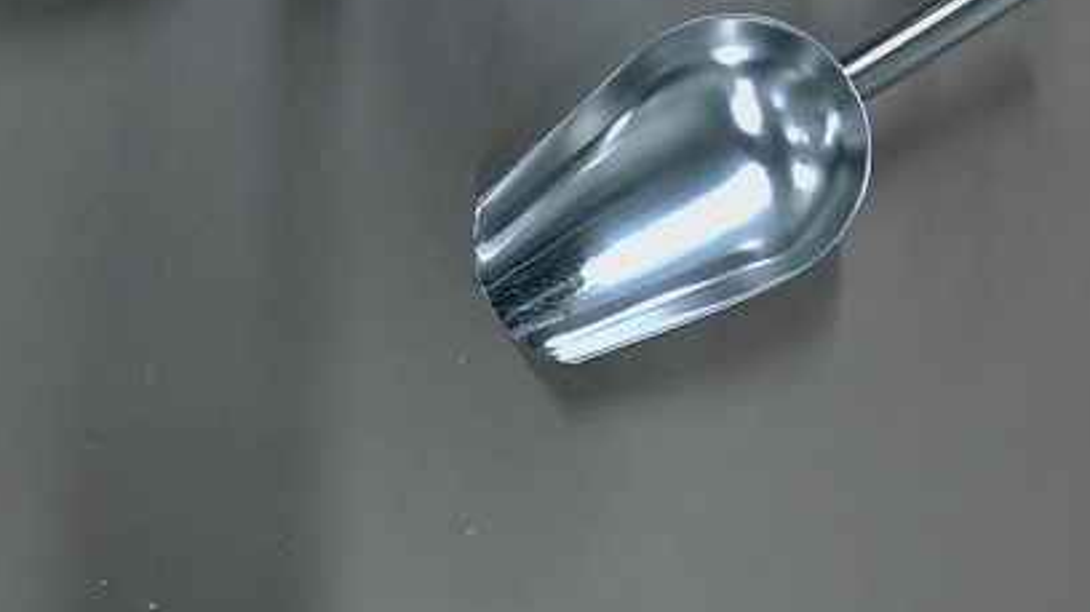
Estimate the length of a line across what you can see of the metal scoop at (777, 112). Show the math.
Actual size ≈ 8.7 cm
Endpoints: (699, 19), (857, 208)
Size in pixels = sqrt((857 - 699)^2 + (208 - 19)^2) = 246 px
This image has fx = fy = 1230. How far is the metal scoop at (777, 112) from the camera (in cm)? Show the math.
Depth = focal length * actual size / size in pixels = 1230 * 8.7 / 246 = 43.5 cm
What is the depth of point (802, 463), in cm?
46.2
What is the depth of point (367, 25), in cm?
47.3
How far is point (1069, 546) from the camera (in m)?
0.463
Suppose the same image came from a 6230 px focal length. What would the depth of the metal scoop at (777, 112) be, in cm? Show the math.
Depth = focal length * actual size / size in pixels = 6230 * 8.7 / 246 = 220.3 cm
